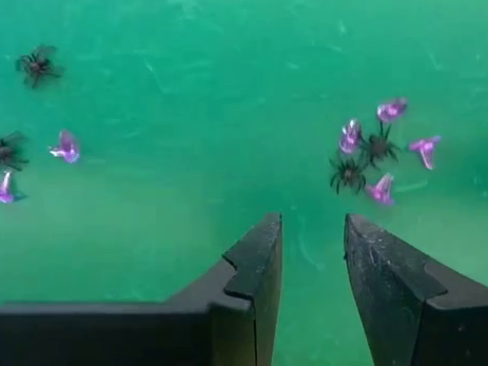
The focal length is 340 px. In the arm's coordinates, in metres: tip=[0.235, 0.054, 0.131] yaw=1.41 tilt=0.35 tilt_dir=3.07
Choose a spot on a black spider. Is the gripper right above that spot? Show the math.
Black spider: at (3, 149)
Where the gripper would land: (308, 197)
Offset right in the image ≈ -0.228 m
Offset up in the image ≈ 0.034 m
Image right, in the arm's axes = (cos(yaw), sin(yaw)) = (cos(1.41), sin(1.41)) = (0.160, 0.987)
Image up, in the arm's axes = (-sin(yaw), cos(yaw)) = (-0.987, 0.160)
Move = offset right × image right + offset up × image up = -0.228 × (0.160, 0.987) + 0.034 × (-0.987, 0.160) = (-0.070, -0.220) m
Target = tip + move = (0.235, 0.054) + (-0.070, -0.220) = (0.165, -0.166) m
Distance to move = √((-0.070)² + (-0.220)²) = 0.231 m
Lined up (within 0.02 m)? 0.231 ≥ 0.02, so no
